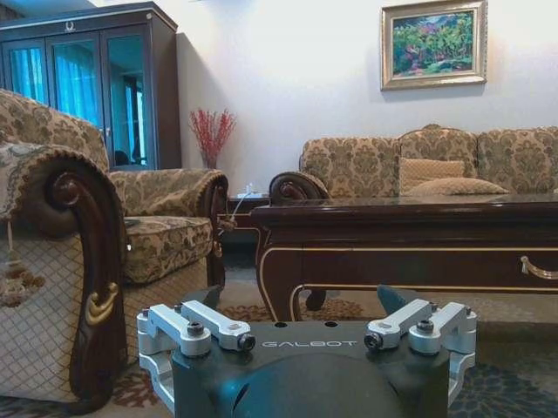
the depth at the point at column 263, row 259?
87.6 centimeters or so.
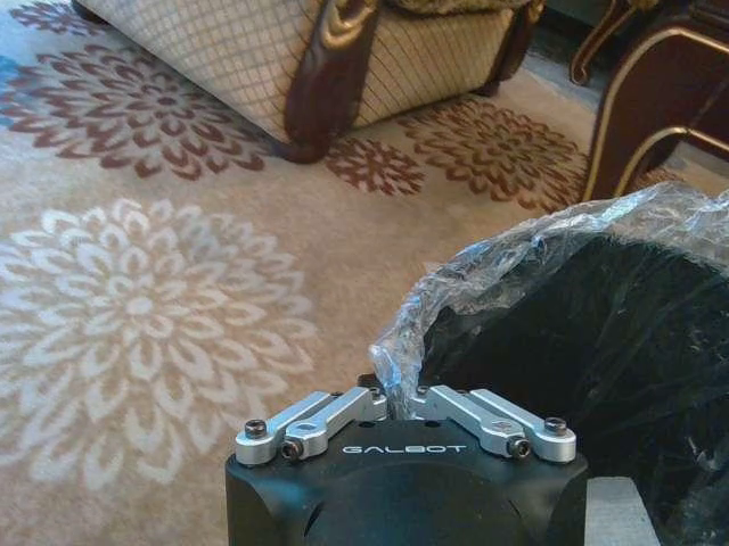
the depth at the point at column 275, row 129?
81.3 centimeters or so.
